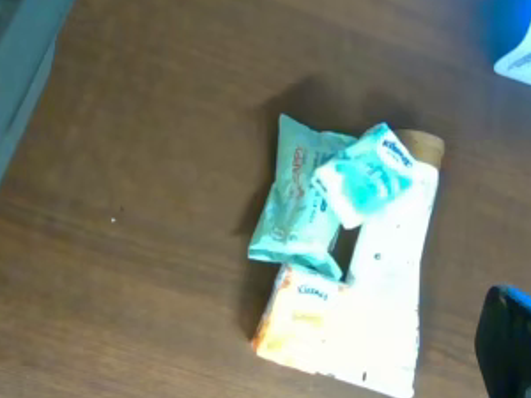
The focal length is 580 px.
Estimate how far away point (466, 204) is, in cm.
53.5
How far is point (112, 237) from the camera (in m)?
0.472
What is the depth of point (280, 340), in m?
0.450
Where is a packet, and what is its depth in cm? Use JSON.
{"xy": [296, 230], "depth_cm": 47.3}
